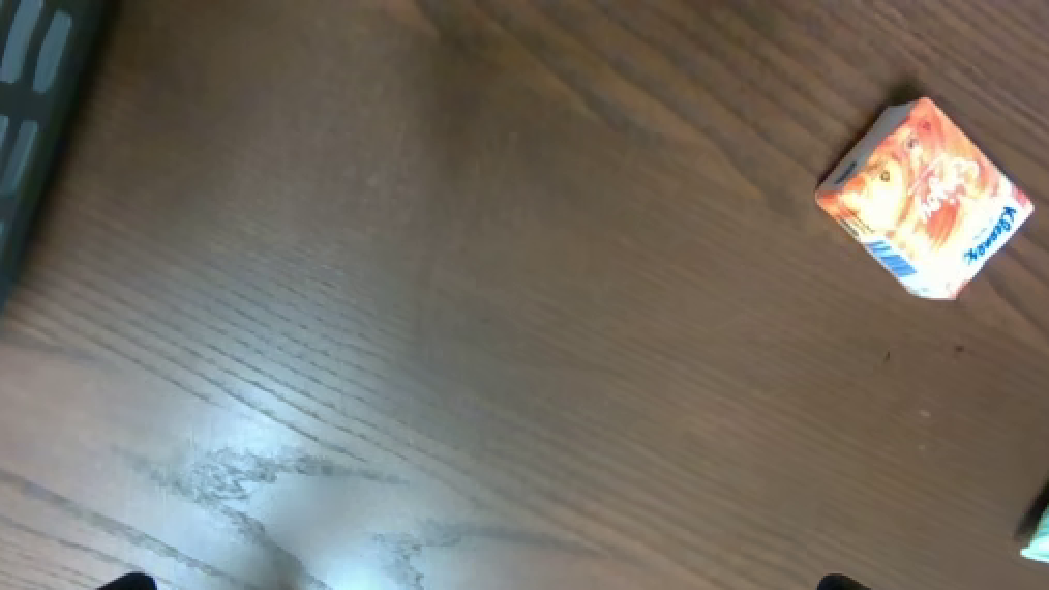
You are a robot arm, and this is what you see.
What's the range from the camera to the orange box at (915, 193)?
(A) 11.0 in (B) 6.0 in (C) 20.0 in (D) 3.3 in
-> (A)
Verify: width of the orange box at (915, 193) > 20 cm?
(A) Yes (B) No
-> (B)
